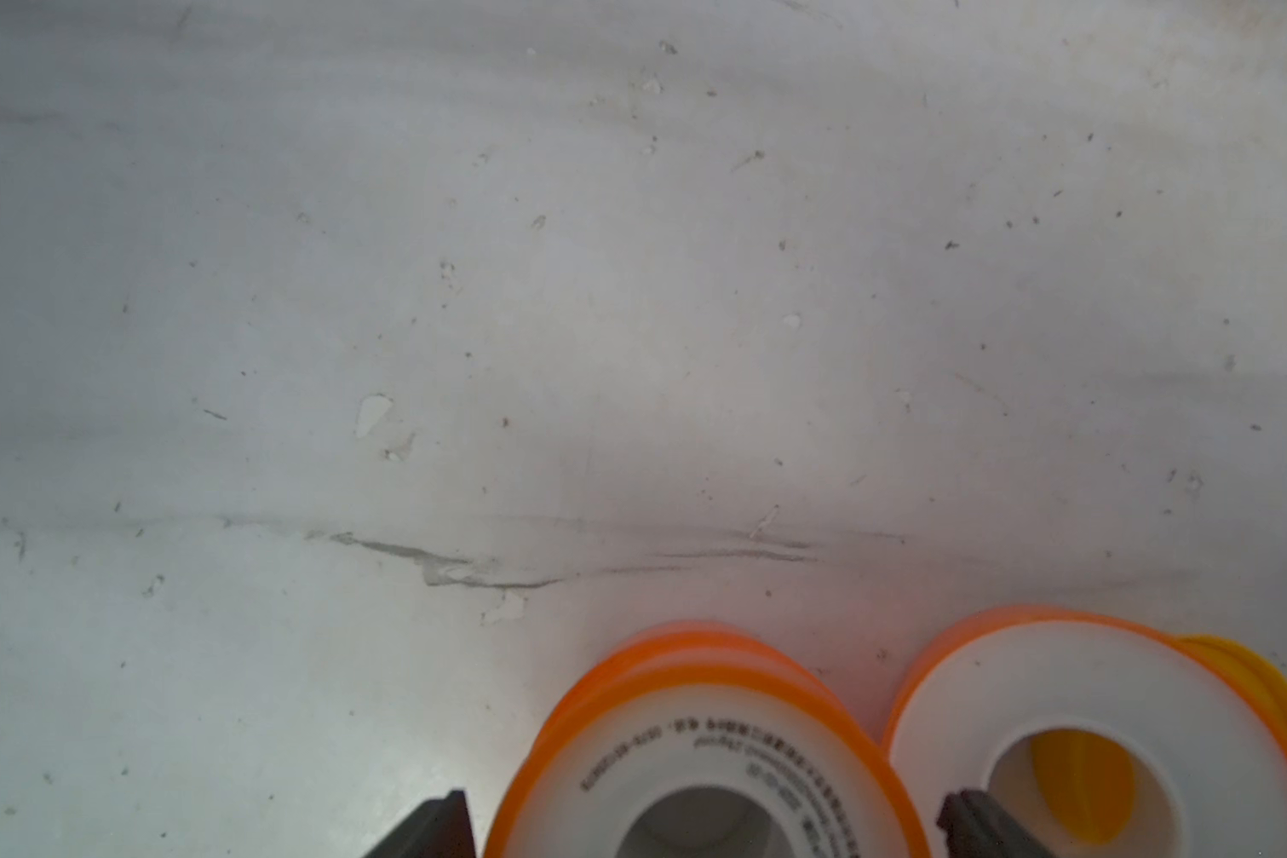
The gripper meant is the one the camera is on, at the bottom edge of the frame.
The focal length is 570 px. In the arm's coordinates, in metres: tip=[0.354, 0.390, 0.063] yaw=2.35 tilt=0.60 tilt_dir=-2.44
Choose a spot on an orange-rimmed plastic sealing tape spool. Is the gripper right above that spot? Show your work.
Orange-rimmed plastic sealing tape spool: pixel (667, 775)
Spot straight below the gripper: (693, 749)
Error right in the picture: about -0.006 m
Error up in the picture: about 0.008 m (measured in the arm's xy plane; from this camera angle, the point appears below the landing spot)
Picture right, in the arm's axes = (cos(yaw), sin(yaw)) = (cos(2.35), sin(2.35)) = (-0.703, 0.711)
Picture up, in the arm's axes = (-sin(yaw), cos(yaw)) = (-0.711, -0.703)
Move = error right * picture right + error up * picture up = -0.006 * (-0.703, 0.711) + 0.008 * (-0.711, -0.703) = (-0.001, -0.010) m
New position = tip + move = (0.354, 0.390) + (-0.001, -0.010) = (0.353, 0.380) m
Distance to move = sqrt((-0.001)^2 + (-0.010)^2) = 0.010 m
Lined up (within 0.02 m)? 0.010 < 0.02, so yes
